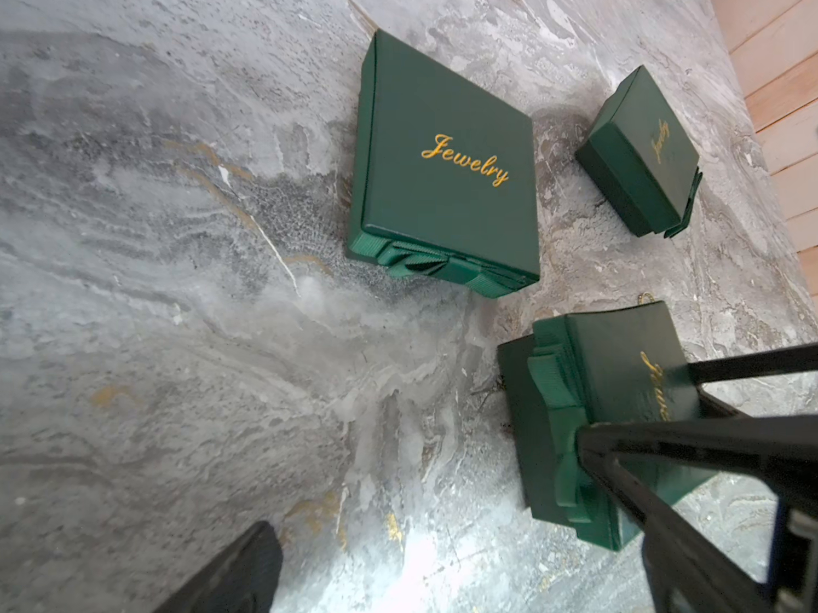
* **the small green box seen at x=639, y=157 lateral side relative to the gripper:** Right
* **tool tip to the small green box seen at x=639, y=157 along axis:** 0.201 m
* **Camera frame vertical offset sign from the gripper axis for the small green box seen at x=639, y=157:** Up
